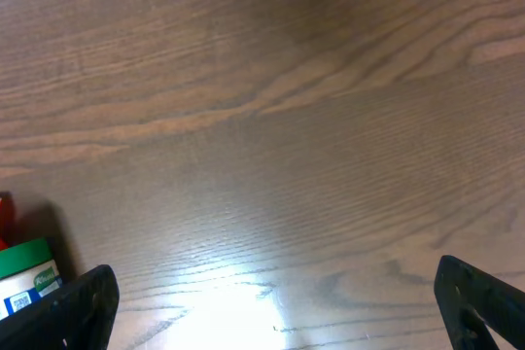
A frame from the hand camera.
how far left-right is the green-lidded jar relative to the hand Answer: The left-right offset of the green-lidded jar with respect to the end effector is 22.7 cm to the left.
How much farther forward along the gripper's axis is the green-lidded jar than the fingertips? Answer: The gripper's remaining advance to be level with the green-lidded jar is 13.9 cm.
